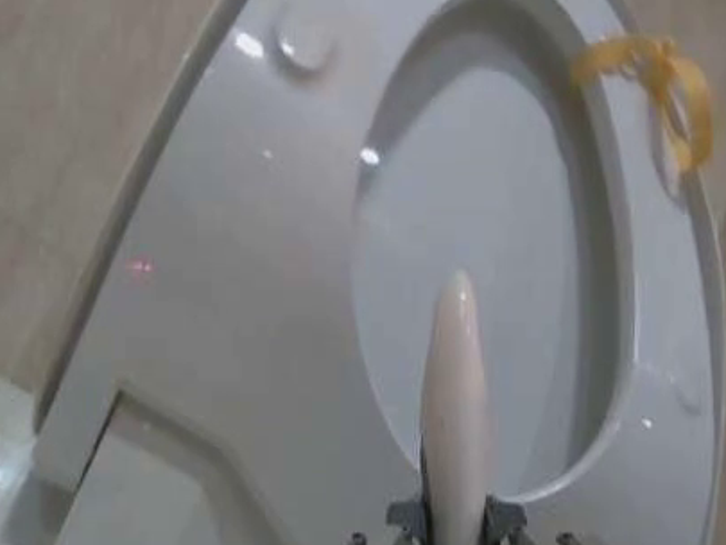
Q1. Compute the depth of pixel column 484, row 246 in camera coordinates. (Unit: centimetres) Roughly is fine. Return JSON.
A1. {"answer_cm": 43}

Q2. Compute the depth of the handle at column 458, row 420 in camera coordinates. (Unit: centimetres) Roughly is fine. Return JSON.
A2. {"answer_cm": 19}

Q3. Compute the depth of pixel column 33, row 140 in camera coordinates. (Unit: centimetres) Roughly is fine. Return JSON.
A3. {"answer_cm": 61}

Q4. Compute the depth of pixel column 180, row 269 in camera coordinates. (Unit: centimetres) Roughly is fine. Return JSON.
A4. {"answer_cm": 30}

Q5. Compute the depth of pixel column 49, row 138 in camera coordinates. (Unit: centimetres) Roughly is fine. Return JSON.
A5. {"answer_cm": 62}

Q6. Compute the depth of pixel column 339, row 29 in camera coordinates. (Unit: centimetres) Roughly is fine. Return JSON.
A6. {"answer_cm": 35}

